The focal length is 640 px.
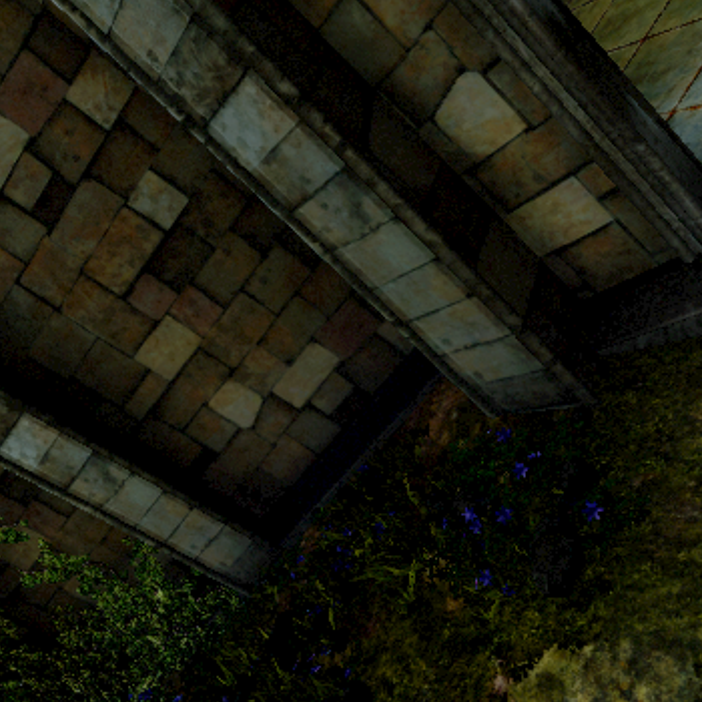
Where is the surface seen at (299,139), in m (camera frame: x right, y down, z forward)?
(-0.33, -1.28, 3.99)

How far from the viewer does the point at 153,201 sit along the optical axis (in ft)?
19.1

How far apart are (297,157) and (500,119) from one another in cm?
129

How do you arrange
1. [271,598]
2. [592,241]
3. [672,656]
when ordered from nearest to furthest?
[672,656]
[592,241]
[271,598]

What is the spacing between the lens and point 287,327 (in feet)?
21.0

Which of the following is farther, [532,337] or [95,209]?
[95,209]

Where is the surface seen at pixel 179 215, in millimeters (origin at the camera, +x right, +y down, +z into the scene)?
(-1600, -1232, 5893)

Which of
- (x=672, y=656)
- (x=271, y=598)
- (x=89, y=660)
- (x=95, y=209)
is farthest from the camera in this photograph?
(x=89, y=660)

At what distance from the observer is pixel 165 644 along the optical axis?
7.24 meters

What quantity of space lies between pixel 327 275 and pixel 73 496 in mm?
3394

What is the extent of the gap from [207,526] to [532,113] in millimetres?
4911

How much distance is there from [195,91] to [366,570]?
3788 millimetres

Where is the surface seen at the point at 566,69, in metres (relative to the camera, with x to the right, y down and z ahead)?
(1.20, -1.58, 3.83)

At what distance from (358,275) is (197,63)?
1.75 m

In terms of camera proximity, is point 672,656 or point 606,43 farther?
point 606,43

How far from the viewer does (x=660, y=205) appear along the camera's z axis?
168 inches

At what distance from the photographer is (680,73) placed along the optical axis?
248 inches

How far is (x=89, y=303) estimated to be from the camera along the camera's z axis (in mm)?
6086

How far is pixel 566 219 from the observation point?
4.59 metres

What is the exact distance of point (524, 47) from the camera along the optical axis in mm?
3778

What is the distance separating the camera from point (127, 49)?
13.2 ft

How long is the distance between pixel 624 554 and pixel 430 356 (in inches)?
78.4
